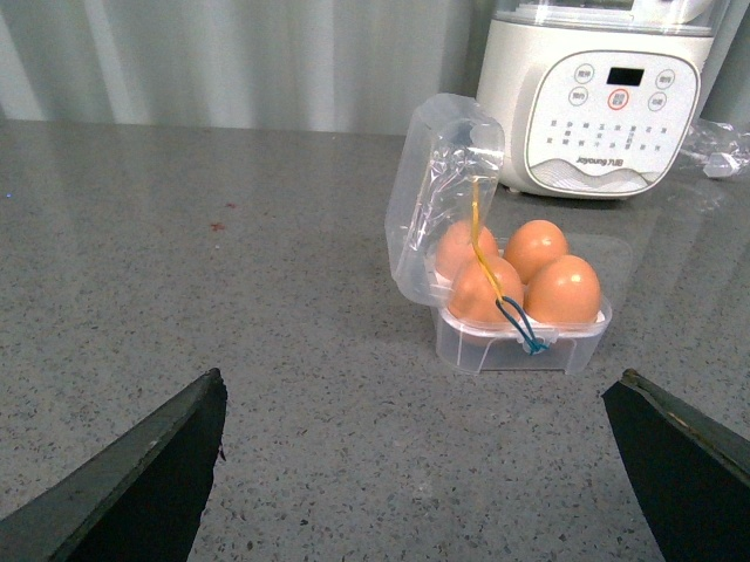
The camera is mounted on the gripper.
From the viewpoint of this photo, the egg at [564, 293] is 10 in away.
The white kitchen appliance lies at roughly 16 in from the camera.
